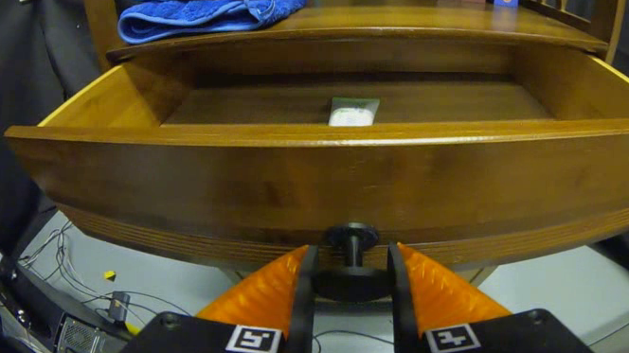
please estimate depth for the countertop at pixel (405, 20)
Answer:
9.3in
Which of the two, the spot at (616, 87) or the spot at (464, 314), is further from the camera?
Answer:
The spot at (616, 87)
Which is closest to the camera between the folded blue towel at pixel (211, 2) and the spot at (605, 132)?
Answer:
The spot at (605, 132)
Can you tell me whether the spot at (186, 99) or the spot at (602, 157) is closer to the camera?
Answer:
The spot at (602, 157)
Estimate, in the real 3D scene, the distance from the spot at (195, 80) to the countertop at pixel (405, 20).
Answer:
12.6in
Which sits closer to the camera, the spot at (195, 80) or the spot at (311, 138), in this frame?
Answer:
The spot at (311, 138)
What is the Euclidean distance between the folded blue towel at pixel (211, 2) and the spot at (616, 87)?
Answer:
15.1in
